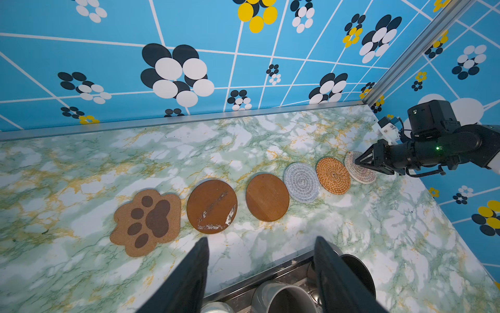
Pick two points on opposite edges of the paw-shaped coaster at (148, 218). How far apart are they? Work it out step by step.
True size ≈ 10.2 cm
Edges: (133, 198), (157, 243)
Size in the image = √((157 − 133)² + (243 − 198)²) = 51 px
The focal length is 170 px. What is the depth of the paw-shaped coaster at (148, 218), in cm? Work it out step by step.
Distance = focal length × true size ÷ size in the image = 170 × 10.2 ÷ 51 = 34.0 cm
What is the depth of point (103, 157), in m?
0.397
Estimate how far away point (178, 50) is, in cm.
38.1
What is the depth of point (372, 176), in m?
0.535
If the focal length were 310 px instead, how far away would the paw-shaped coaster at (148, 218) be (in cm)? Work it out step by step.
Distance = focal length × true size ÷ size in the image = 310 × 10.2 ÷ 51 = 62.0 cm
